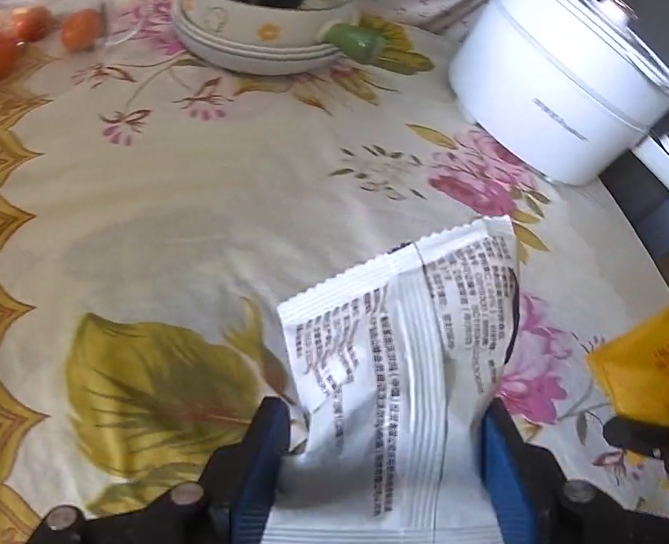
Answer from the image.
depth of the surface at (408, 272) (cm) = 11.0
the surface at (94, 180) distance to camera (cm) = 24.8
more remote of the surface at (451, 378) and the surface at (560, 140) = surface at (560, 140)
